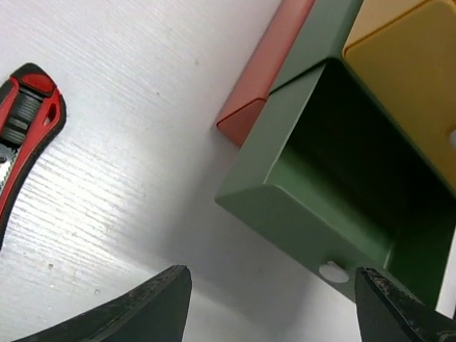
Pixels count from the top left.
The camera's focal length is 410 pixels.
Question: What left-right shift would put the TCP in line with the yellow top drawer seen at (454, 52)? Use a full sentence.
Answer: The left/right gap between the gripper fingers and the yellow top drawer seen at (454, 52) measures 3.8 inches to the right.

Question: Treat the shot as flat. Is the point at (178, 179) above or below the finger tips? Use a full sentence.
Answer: The point at (178, 179) appears above the finger tips in the shot.

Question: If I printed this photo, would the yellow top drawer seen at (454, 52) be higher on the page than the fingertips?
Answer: Yep.

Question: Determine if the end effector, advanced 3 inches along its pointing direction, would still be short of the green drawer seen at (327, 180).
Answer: Yep.

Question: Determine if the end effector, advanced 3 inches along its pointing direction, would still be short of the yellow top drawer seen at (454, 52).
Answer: Yep.

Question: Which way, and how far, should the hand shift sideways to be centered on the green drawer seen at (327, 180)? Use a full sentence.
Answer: The lateral offset of the green drawer seen at (327, 180) from the gripper fingertips is 1.5 inches to the right.

